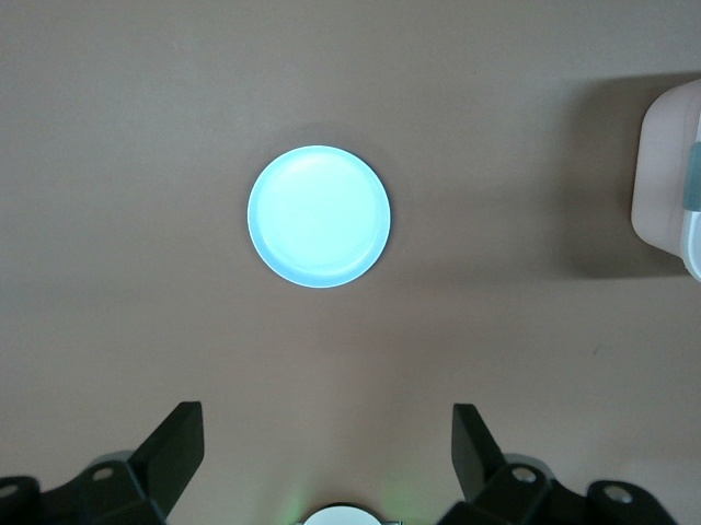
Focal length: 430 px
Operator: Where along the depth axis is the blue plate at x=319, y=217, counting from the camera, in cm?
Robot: about 56.5cm
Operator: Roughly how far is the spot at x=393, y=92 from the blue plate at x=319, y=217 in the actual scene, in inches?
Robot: about 7.2in
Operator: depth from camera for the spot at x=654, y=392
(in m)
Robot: about 0.622m
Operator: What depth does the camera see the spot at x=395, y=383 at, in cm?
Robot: about 62.9cm
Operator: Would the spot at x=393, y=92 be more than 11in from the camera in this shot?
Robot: yes
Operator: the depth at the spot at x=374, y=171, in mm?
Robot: about 551mm
